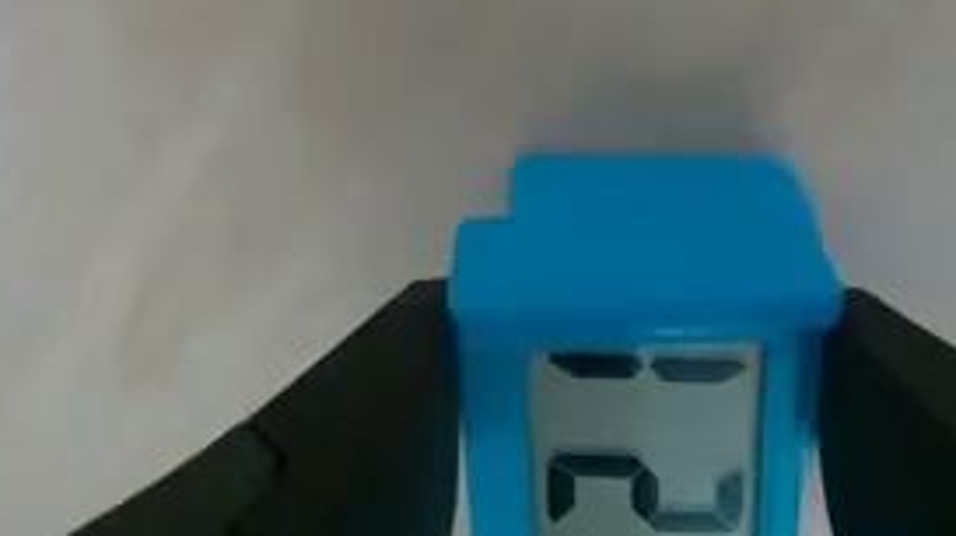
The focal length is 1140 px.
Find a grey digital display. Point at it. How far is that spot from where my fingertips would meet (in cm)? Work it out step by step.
Where the fingertips would meet: pixel (630, 336), depth: about 11.0 cm
Grey digital display: pixel (649, 411), depth: about 10.9 cm
Forward = object depth - fingertip depth = 10.9 - 11.0 = -0.1 cm
Right of the fingertips: about 0.2 cm
Down from the fingertips: about 0.7 cm
Distance = sqrt(forward^2 + right^2 + down^2) = sqrt((-0.1)^2 + 0.2^2 + 0.7^2) = 0.7 cm
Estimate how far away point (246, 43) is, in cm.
13.4
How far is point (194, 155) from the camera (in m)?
0.139
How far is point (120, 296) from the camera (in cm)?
14.6
